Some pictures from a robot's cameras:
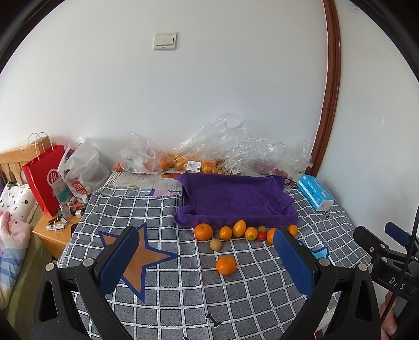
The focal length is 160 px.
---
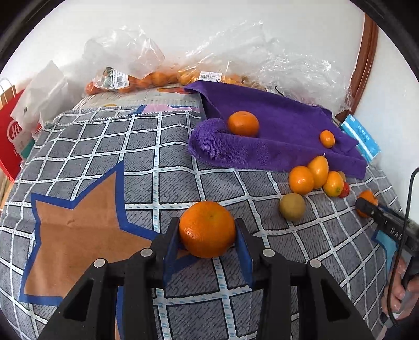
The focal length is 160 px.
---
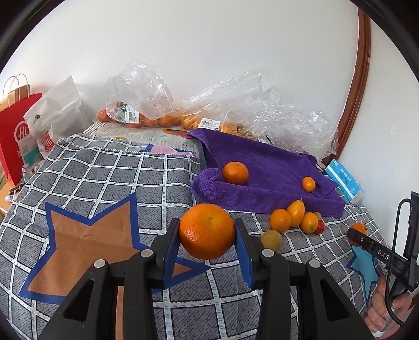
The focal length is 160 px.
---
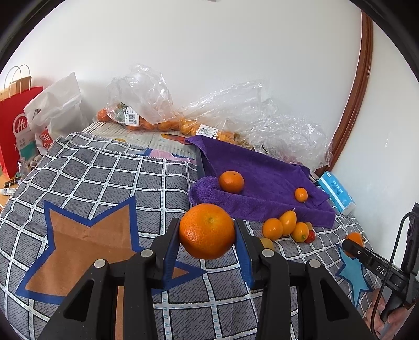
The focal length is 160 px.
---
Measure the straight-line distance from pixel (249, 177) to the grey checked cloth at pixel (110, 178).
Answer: 27.3 centimeters
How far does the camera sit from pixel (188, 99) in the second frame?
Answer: 28.2 centimeters
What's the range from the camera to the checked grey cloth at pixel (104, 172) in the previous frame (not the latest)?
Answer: 20.5 centimeters
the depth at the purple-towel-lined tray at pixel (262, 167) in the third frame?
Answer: 34.6 centimeters
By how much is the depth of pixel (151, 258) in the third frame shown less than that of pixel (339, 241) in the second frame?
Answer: 5.5 centimeters
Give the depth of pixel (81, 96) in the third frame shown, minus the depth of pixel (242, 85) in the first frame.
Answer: -17.6 centimeters
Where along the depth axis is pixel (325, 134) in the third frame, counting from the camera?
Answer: 49.1 centimeters
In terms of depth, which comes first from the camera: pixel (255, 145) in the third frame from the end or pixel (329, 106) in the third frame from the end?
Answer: pixel (255, 145) in the third frame from the end
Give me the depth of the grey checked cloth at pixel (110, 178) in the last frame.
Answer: 20.5 centimeters
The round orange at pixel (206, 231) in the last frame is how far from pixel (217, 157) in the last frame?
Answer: 28.1 centimeters
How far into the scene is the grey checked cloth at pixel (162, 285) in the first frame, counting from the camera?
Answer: 24.4 centimeters
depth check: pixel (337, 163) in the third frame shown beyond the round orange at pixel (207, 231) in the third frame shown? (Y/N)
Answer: Y
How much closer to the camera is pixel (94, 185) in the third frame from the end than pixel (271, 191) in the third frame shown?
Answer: 8.6 centimeters
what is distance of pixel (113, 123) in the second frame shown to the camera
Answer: 20.2 centimeters
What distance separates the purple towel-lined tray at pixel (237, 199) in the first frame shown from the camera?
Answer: 49.8 centimeters
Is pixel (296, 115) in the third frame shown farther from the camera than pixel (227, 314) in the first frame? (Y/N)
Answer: Y
